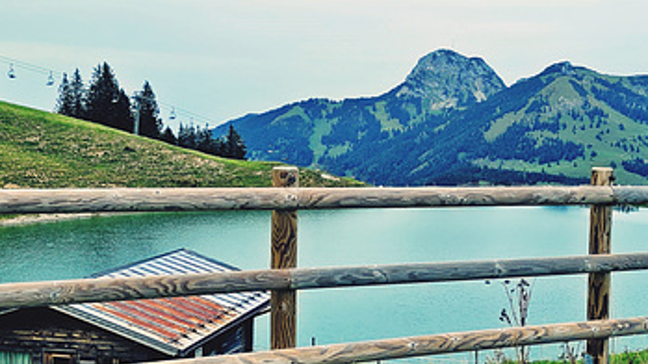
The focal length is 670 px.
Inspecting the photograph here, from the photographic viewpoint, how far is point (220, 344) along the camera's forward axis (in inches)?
730

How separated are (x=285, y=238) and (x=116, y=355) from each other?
1310 cm

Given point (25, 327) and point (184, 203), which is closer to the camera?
point (184, 203)

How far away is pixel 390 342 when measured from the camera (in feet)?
14.0

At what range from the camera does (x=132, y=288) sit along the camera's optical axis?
13.2 ft

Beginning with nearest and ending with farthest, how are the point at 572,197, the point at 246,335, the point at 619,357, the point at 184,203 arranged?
the point at 184,203, the point at 572,197, the point at 619,357, the point at 246,335

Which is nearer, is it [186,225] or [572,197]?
[572,197]

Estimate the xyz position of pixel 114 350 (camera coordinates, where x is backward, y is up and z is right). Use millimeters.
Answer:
(-15970, -3830, -4722)

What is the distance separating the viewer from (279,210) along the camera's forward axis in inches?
168

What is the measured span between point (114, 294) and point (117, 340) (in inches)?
503

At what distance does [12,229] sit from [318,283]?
63.8m

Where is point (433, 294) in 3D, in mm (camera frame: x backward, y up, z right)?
(-35923, -6063, 5952)

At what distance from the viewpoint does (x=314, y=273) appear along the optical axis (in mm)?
4277

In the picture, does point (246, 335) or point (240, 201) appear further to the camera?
point (246, 335)

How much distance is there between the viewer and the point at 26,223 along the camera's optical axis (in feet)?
217

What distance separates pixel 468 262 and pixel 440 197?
534mm

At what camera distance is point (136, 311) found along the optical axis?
16409 mm

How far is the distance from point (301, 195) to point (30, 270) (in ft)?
134

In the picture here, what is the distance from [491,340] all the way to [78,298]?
8.55 feet

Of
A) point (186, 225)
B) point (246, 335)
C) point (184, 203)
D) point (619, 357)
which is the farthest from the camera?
point (186, 225)

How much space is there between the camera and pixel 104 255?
1812 inches

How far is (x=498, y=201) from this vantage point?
475 centimetres

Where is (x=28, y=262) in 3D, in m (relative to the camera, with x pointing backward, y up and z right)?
(-44.08, -5.02, -18.17)
